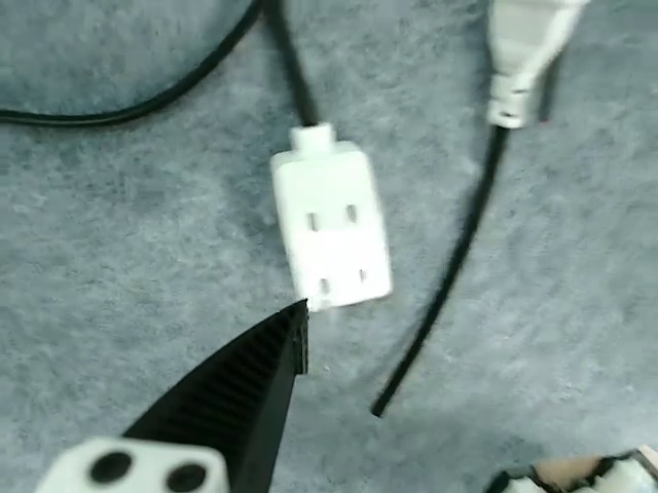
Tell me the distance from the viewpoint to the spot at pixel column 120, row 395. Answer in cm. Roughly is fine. 19
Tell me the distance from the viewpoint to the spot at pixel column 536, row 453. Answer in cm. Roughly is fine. 23
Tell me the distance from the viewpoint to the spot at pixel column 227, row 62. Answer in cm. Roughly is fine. 13
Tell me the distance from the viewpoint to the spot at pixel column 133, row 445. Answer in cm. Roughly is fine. 7
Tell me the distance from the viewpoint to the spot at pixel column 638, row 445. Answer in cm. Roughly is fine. 23
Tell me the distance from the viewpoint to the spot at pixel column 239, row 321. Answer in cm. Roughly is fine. 18
